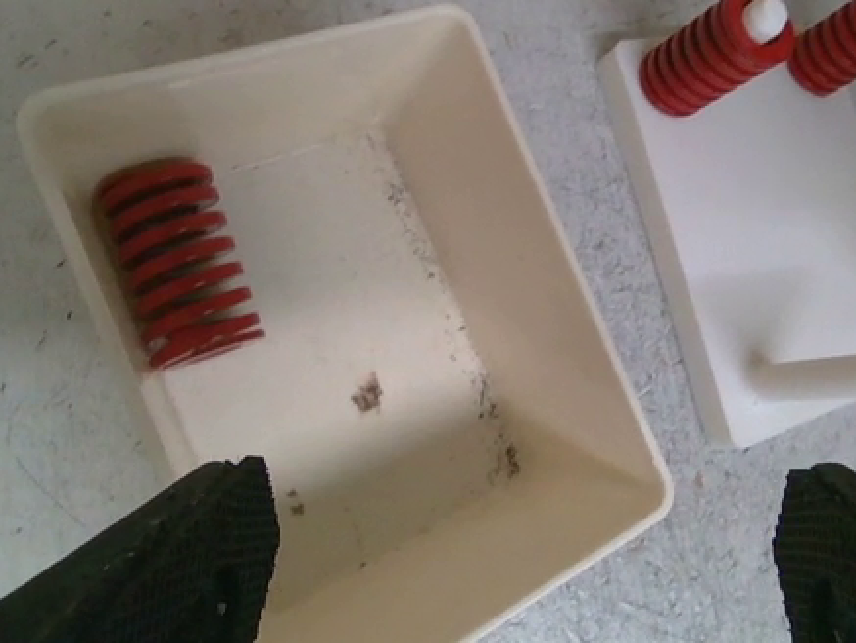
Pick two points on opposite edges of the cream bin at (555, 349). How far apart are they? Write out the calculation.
Actual size ≈ 14.3 cm
Edges: (238, 49), (479, 637)
Size in pixels = √((479 - 238)² + (637 - 49)²) = 635 px
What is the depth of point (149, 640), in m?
0.065
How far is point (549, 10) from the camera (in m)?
0.304
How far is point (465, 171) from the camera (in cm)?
22.6
